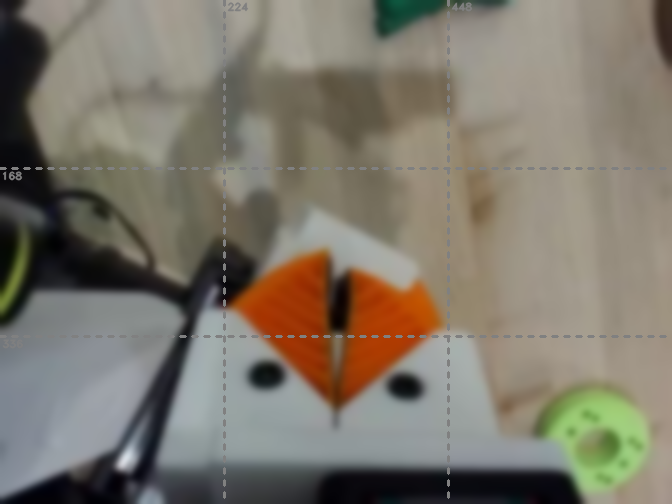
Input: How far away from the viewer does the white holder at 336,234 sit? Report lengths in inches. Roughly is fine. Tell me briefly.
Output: Depth: 7 inches.
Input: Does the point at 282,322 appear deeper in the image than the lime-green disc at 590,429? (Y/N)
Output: N.
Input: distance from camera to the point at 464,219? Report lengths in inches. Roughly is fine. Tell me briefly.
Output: 15 inches, roughly.
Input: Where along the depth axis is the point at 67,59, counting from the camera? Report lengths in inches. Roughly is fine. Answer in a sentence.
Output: The depth is 13 inches.
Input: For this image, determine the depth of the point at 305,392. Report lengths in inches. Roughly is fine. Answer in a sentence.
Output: Its depth is about 4 inches.
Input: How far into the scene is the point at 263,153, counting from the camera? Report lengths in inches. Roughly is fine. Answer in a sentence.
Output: The point at 263,153 sits about 14 inches away.
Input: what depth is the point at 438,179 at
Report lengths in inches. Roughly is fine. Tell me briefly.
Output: 15 inches.
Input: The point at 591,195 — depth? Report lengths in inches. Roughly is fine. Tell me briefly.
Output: 15 inches.
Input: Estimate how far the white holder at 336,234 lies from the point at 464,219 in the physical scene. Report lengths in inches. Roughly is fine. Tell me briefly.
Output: 9 inches or so.
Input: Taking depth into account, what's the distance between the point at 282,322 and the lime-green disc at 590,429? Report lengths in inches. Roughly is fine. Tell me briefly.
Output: 15 inches or so.
